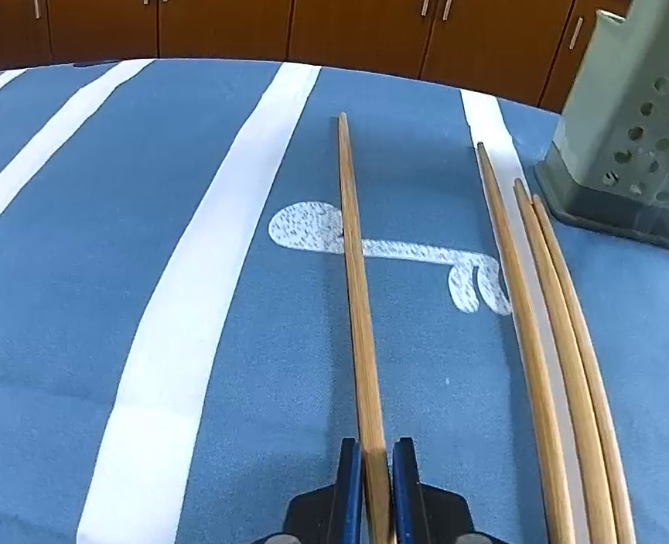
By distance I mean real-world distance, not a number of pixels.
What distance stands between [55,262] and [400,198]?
15.2 centimetres

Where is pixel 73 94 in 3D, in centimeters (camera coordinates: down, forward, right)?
(-12.8, 28.1, -18.2)

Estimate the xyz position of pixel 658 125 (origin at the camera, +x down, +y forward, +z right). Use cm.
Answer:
(-7.4, 17.8, 14.7)

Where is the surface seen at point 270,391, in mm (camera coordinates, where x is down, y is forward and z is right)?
(35, 138, -19)

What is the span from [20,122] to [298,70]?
19.5 centimetres

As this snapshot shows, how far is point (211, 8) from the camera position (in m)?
1.130

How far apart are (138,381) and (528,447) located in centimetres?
12.2

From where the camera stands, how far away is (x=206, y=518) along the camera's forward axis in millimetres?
108

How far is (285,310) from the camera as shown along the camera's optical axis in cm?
16.1

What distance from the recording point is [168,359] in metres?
0.142

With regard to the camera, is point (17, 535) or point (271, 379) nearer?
point (17, 535)

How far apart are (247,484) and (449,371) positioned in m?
0.073

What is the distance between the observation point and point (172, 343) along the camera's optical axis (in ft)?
0.481

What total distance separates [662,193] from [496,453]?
173 millimetres

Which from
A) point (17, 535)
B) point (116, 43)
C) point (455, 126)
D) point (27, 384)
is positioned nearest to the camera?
point (17, 535)

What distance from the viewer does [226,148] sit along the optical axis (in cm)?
23.5

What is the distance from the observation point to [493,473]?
12.4cm

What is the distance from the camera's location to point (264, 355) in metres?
0.147

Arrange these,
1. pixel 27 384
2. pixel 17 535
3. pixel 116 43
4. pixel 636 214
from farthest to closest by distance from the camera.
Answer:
pixel 116 43
pixel 636 214
pixel 27 384
pixel 17 535

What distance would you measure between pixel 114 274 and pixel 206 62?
0.720 feet

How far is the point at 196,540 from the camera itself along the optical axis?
0.337 feet

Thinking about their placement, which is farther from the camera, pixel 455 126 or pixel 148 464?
pixel 455 126

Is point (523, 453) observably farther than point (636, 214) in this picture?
No
